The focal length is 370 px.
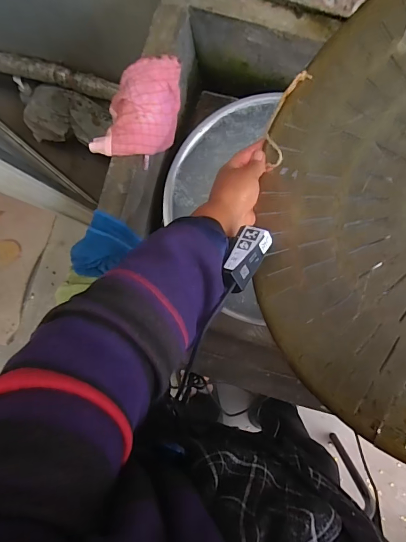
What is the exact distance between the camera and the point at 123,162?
53.2 centimetres

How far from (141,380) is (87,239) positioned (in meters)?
0.296

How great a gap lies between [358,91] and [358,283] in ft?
0.690

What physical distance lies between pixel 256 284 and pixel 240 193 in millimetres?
129

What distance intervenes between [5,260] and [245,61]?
3.224 ft

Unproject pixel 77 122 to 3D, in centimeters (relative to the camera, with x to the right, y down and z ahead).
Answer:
(-34.2, -40.2, 104.2)

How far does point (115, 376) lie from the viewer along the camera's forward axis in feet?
0.875

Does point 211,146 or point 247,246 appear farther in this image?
point 211,146

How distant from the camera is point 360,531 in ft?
0.898

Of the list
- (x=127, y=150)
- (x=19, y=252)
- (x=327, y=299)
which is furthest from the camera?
(x=19, y=252)

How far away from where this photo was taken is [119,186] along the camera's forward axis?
1.745ft

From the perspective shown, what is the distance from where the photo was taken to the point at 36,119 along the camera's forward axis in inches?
41.25

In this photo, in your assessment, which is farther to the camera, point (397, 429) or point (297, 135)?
point (297, 135)

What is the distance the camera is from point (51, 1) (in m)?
0.781

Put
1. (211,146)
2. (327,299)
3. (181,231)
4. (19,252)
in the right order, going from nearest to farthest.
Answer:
(181,231) < (327,299) < (211,146) < (19,252)

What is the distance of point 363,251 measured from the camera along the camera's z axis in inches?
15.64

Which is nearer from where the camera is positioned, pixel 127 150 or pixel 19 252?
pixel 127 150

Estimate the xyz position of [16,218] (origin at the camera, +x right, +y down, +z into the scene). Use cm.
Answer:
(-59.8, -16.4, 121.0)

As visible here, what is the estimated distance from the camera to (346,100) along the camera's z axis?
42.2cm

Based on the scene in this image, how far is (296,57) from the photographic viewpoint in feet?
1.832

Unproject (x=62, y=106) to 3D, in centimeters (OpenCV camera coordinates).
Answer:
(-37.8, -43.9, 103.2)

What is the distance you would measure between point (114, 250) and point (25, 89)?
837mm

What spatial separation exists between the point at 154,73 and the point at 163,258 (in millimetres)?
319
